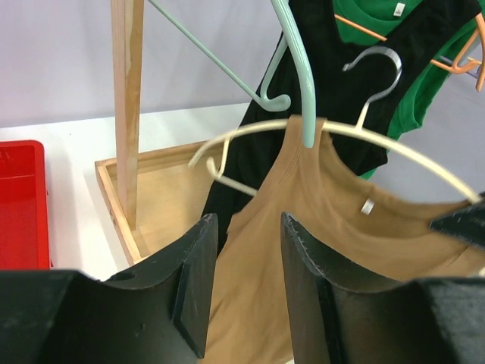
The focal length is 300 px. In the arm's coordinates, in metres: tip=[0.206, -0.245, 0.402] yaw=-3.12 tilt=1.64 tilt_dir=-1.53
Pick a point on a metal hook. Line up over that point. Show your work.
Metal hook: pixel (377, 49)
Spot straight below the gripper: below the picture
Offset right in the picture ≈ 0.201 m
Offset up in the picture ≈ 0.366 m
Picture right, in the arm's axes = (cos(yaw), sin(yaw)) = (cos(-3.12), sin(-3.12)) = (-1.000, -0.022)
Picture up, in the arm's axes = (-sin(yaw), cos(yaw)) = (0.022, -1.000)
Move = offset right × picture right + offset up × picture up = 0.201 × (-1.000, -0.022) + 0.366 × (0.022, -1.000) = (-0.193, -0.370) m
New position = tip + move = (0.206, -0.245) + (-0.193, -0.370) = (0.013, -0.615) m
Length of the move = √((-0.193)² + (-0.370)²) = 0.417 m
Already lined up (within 0.02 m)? 0.417 ≥ 0.02, so no
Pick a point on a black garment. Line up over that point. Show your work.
Black garment: pixel (425, 30)
Spot straight below the gripper: below the picture
Offset right in the picture ≈ 0.245 m
Offset up in the picture ≈ 0.355 m
Picture right, in the arm's axes = (cos(yaw), sin(yaw)) = (cos(-3.12), sin(-3.12)) = (-1.000, -0.022)
Picture up, in the arm's axes = (-sin(yaw), cos(yaw)) = (0.022, -1.000)
Move = offset right × picture right + offset up × picture up = 0.245 × (-1.000, -0.022) + 0.355 × (0.022, -1.000) = (-0.237, -0.360) m
New position = tip + move = (0.206, -0.245) + (-0.237, -0.360) = (-0.031, -0.605) m
Length of the move = √((-0.237)² + (-0.360)²) = 0.431 m
Already lined up (within 0.02 m)? 0.431 ≥ 0.02, so no
